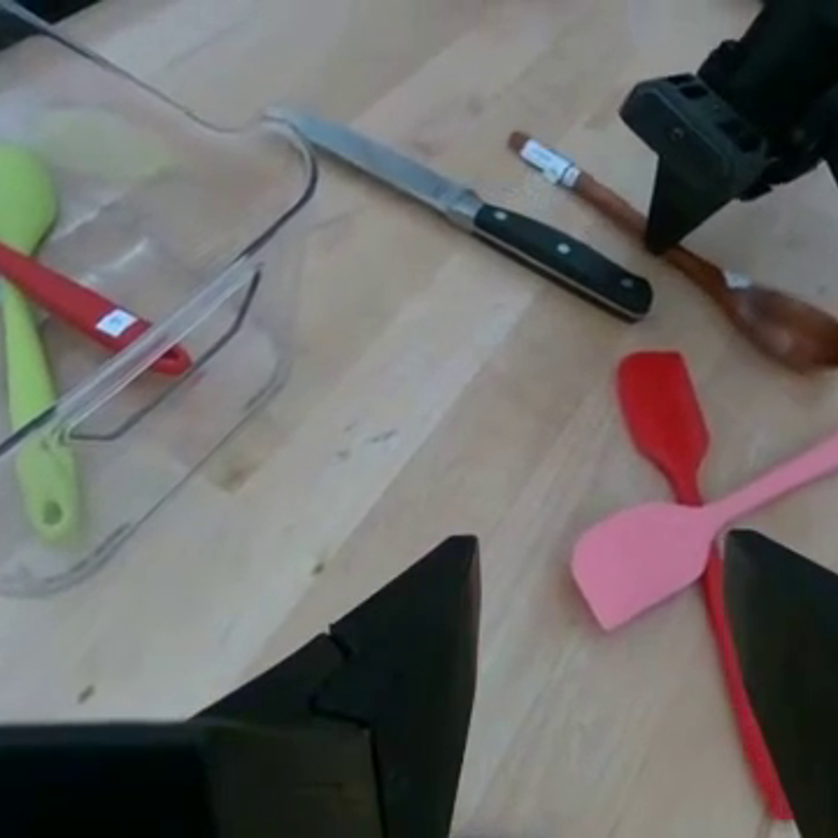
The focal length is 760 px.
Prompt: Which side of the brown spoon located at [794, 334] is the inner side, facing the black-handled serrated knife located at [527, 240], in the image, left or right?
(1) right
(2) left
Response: 2

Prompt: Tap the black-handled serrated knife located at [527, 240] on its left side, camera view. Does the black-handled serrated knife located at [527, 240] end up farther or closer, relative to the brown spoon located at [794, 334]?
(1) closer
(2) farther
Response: 1

